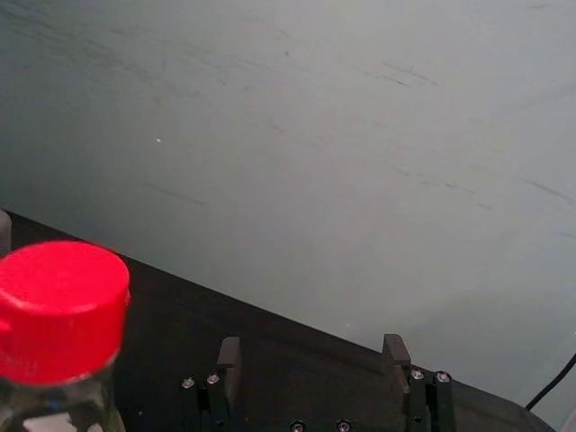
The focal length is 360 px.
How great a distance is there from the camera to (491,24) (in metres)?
0.503

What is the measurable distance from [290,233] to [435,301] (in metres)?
0.304

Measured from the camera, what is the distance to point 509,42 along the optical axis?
0.507 meters

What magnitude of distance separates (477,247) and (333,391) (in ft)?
1.440

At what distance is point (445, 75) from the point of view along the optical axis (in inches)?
21.05

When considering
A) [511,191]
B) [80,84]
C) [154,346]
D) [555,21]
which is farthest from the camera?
[80,84]

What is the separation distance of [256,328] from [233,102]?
40.0 cm

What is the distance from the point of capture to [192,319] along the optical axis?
33.1 cm

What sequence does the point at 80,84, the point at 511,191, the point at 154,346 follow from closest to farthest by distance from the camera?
the point at 154,346 < the point at 511,191 < the point at 80,84

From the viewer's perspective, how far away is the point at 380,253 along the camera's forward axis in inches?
25.81

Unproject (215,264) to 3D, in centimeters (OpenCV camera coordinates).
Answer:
(-14.5, 9.6, 71.8)

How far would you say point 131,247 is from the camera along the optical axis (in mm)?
732

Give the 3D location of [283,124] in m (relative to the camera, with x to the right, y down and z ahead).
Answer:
(-0.007, -0.156, 0.600)

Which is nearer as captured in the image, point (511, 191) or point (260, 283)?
point (511, 191)

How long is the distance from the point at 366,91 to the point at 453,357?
0.549 metres

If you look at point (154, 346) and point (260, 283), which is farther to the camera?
point (260, 283)

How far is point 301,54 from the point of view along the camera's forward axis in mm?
557

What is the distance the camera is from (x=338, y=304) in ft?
2.329

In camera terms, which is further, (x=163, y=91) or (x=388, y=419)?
(x=163, y=91)

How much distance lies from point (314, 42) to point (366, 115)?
0.140m

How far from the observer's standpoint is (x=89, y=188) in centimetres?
69.7

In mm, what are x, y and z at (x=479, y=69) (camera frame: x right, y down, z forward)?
(286, -220, 525)

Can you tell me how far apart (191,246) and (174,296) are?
36.9cm
